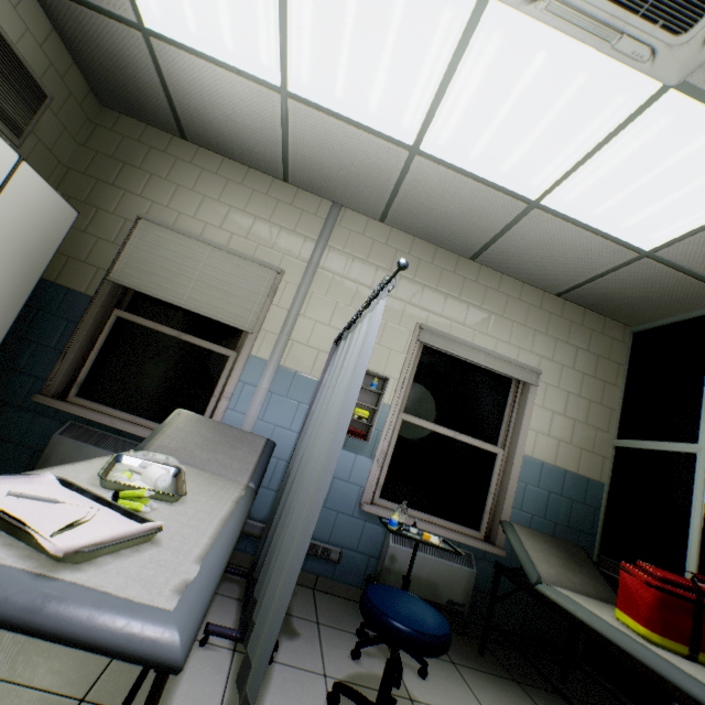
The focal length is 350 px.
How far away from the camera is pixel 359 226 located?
3.50 m

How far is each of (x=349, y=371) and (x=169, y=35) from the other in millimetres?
2624

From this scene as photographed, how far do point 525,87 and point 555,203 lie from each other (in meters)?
0.93

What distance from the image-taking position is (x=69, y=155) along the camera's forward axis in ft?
10.3

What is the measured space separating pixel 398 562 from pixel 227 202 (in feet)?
11.5

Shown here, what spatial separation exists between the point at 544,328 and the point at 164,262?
3706 millimetres

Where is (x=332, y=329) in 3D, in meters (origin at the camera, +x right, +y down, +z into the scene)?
(-0.19, -0.21, 3.26)

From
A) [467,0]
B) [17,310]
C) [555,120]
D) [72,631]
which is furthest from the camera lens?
[17,310]

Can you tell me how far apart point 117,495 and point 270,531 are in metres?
1.09

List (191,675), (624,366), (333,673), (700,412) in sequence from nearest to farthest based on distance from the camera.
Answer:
(191,675) → (333,673) → (700,412) → (624,366)

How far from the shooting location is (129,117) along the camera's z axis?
3303 millimetres

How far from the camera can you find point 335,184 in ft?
10.6

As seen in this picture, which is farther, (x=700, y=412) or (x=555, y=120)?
(x=700, y=412)

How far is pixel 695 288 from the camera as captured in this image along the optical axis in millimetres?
2947

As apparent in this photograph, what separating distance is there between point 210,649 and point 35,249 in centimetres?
274

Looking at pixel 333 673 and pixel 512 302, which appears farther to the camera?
pixel 512 302

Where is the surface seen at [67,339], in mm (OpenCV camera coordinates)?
(-2318, -103, 2869)

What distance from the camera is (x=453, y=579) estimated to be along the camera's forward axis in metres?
2.92

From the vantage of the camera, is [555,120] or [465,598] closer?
[555,120]

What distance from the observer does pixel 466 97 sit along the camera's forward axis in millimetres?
2100

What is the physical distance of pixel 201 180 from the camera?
10.9 feet

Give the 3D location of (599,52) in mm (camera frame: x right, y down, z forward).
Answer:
(1172, -1423, 1671)

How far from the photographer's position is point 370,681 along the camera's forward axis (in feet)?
6.42
